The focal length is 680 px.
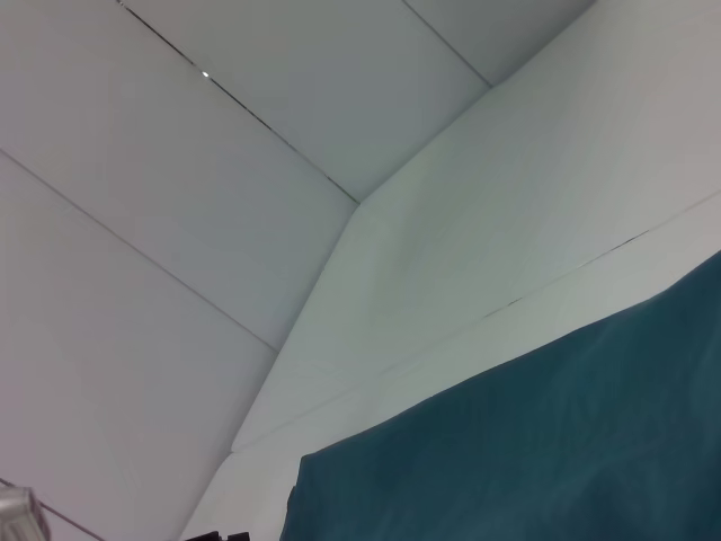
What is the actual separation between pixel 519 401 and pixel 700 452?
0.158m

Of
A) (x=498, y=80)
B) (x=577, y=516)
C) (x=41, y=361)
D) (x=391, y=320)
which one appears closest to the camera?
(x=577, y=516)

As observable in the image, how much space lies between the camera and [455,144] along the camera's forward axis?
110.1cm

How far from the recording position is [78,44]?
1.159 meters

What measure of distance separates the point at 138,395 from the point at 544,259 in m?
0.670

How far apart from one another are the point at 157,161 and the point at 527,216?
2.385ft

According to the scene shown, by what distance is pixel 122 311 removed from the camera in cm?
104.2

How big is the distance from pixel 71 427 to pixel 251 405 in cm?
27.1

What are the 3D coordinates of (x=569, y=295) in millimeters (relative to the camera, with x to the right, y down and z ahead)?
(153, 17, 518)

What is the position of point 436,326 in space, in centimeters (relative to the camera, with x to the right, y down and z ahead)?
(7.0, 5.3, 68.6)

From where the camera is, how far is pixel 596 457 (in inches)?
14.91

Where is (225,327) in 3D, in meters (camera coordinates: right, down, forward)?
(-0.233, 0.088, 1.127)

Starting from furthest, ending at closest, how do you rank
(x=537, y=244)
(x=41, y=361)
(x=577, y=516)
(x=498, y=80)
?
(x=498, y=80), (x=41, y=361), (x=537, y=244), (x=577, y=516)

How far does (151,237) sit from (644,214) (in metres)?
0.824

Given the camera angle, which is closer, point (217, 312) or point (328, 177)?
point (217, 312)

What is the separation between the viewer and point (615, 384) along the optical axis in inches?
15.95

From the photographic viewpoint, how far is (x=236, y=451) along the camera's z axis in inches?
39.33

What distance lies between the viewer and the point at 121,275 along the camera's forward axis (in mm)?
1063

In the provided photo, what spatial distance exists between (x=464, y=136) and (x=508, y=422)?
695mm

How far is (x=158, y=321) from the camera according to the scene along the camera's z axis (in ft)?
3.503

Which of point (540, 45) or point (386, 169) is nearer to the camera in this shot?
point (540, 45)

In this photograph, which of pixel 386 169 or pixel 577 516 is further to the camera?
pixel 386 169

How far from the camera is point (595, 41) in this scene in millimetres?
864
